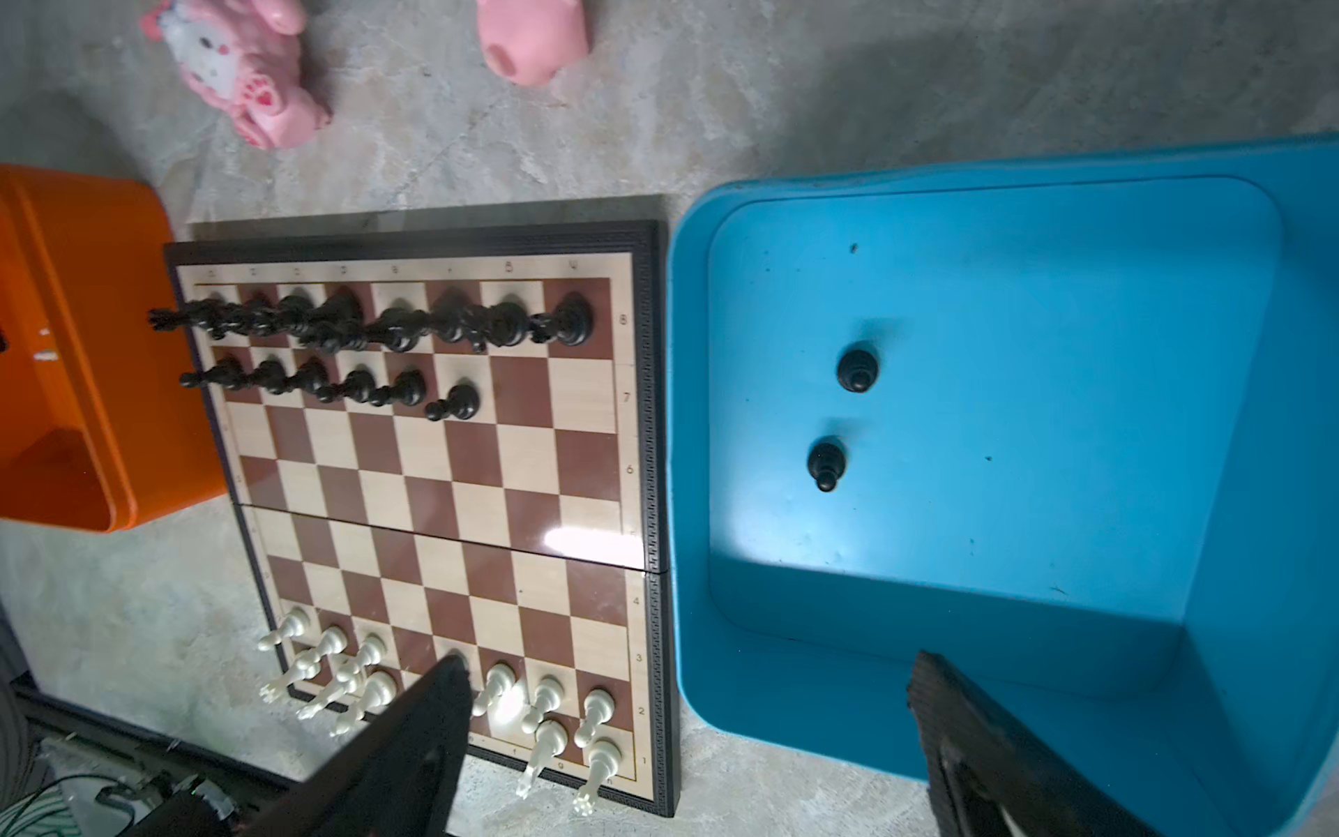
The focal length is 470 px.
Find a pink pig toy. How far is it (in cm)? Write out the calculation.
Position in the image: (532, 33)
Endpoints: (481, 43), (587, 43)
Span in the image = 587 - 481 = 106 px
Real span ≈ 3.9 cm
Depth = focal length * real span / span in the image = 470 * 3.9 / 106 = 17.3 cm
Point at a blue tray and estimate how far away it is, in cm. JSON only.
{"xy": [1071, 524], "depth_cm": 17.9}
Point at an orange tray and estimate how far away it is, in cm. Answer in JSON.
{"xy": [127, 446], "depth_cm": 25.8}
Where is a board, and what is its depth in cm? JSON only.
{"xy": [471, 538], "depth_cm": 24.7}
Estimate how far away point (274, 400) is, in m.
0.263
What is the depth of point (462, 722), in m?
0.093
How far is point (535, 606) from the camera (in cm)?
24.6
